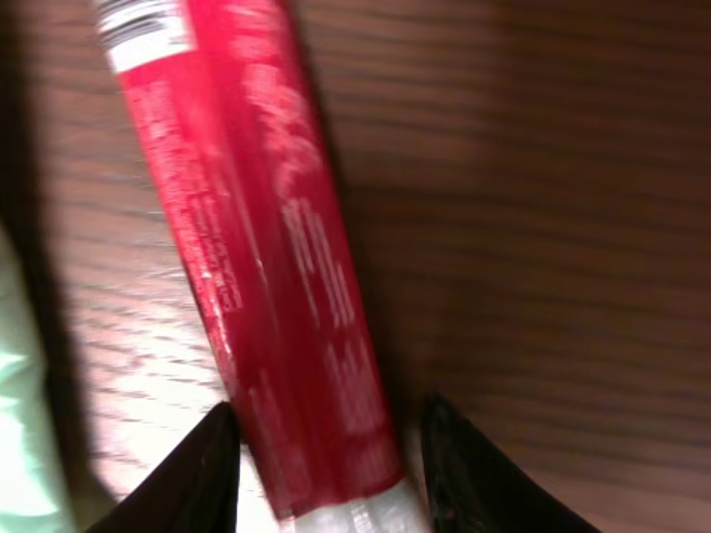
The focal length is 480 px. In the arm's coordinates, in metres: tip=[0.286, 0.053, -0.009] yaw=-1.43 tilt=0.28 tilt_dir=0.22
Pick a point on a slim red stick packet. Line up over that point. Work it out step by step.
Slim red stick packet: at (202, 52)
Where the gripper would land: (317, 440)
Error right in the image ≈ -0.019 m
Error up in the image ≈ 0.071 m
Image right, in the arm's axes = (cos(yaw), sin(yaw)) = (cos(-1.43), sin(-1.43)) = (0.140, -0.990)
Image up, in the arm's axes = (-sin(yaw), cos(yaw)) = (0.990, 0.140)
Move = error right × image right + error up × image up = -0.019 × (0.140, -0.990) + 0.071 × (0.990, 0.140) = (0.068, 0.029) m
Goal = tip + move = (0.286, 0.053) + (0.068, 0.029) = (0.354, 0.082) m
Length of the move = √(0.068² + 0.029²) = 0.074 m
Already lined up (within 0.02 m)? 0.074 ≥ 0.02, so no
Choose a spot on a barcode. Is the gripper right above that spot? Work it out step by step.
Barcode: at (142, 24)
Where the gripper would land: (317, 440)
Error right in the image ≈ -0.030 m
Error up in the image ≈ 0.076 m
Image right, in the arm's axes = (cos(yaw), sin(yaw)) = (cos(-1.43), sin(-1.43)) = (0.140, -0.990)
Image up, in the arm's axes = (-sin(yaw), cos(yaw)) = (0.990, 0.140)
Move = error right × image right + error up × image up = -0.030 × (0.140, -0.990) + 0.076 × (0.990, 0.140) = (0.071, 0.040) m
Goal = tip + move = (0.286, 0.053) + (0.071, 0.040) = (0.357, 0.093) m
Length of the move = √(0.071² + 0.040²) = 0.081 m
Lined up (within 0.02 m)? 0.081 ≥ 0.02, so no
